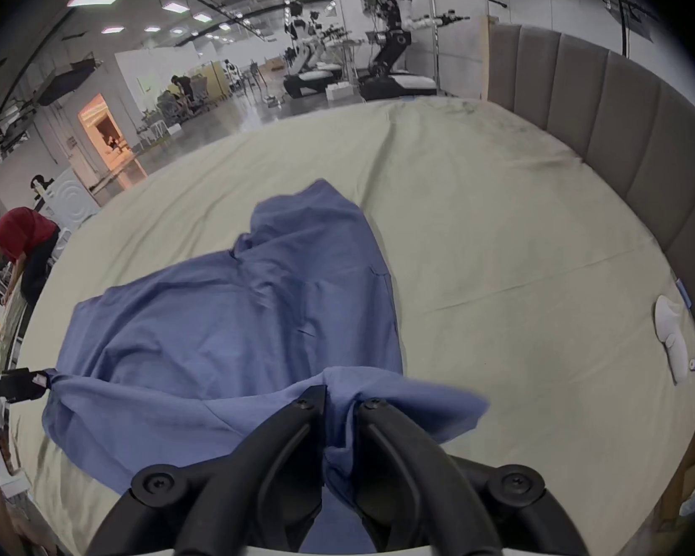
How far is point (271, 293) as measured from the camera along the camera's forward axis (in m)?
0.22

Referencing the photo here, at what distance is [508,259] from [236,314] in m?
0.29

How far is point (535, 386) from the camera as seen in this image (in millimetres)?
149

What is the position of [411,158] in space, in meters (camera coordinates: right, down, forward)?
(0.112, -0.207, 0.373)

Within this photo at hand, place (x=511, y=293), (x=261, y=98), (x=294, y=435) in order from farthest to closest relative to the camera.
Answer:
(x=261, y=98) > (x=511, y=293) > (x=294, y=435)

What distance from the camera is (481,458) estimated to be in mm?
126

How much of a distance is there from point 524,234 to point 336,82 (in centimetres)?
386.2

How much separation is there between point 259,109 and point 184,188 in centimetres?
366.9

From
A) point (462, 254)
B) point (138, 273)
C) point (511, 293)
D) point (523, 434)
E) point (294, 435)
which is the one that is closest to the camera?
point (294, 435)

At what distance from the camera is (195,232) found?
1.081ft

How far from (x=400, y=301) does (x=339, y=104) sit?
9.518ft

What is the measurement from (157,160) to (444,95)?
4.30 m

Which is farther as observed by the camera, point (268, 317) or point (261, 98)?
point (261, 98)

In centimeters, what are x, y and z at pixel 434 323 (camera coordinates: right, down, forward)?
(7.7, 3.9, 19.9)

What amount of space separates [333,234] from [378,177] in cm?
14.4

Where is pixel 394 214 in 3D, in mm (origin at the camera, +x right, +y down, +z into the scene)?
(59, -80, 289)

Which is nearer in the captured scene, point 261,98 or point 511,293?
point 511,293

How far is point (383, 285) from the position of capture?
0.733ft

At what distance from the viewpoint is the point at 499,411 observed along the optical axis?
14.5cm

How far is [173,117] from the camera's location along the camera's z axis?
399.6 centimetres

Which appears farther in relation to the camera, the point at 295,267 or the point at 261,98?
the point at 261,98

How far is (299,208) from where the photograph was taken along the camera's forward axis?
11.30 inches

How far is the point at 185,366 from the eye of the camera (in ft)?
0.61
